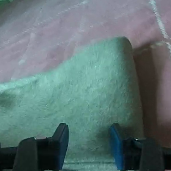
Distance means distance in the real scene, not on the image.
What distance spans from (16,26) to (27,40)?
182mm

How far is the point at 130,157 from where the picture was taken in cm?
10.1

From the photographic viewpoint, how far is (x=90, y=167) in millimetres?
148

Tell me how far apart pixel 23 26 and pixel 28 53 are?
21.4 cm

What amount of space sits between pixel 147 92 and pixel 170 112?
0.037 m

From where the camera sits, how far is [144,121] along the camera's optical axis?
184 millimetres

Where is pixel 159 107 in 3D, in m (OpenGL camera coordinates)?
(0.068, -0.020, -0.194)

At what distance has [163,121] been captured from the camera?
0.182m

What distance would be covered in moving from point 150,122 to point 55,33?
358 mm

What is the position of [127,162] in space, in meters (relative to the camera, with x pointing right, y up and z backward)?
(0.020, -0.037, -0.102)

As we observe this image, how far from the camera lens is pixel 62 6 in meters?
0.602

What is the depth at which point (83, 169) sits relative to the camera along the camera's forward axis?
15.0cm

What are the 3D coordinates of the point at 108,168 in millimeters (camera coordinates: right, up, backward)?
(15, -56, -143)

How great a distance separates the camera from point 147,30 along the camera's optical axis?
30.5cm

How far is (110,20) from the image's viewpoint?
39.4 cm

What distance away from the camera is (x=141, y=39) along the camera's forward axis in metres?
0.298

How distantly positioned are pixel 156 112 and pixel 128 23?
20.5cm
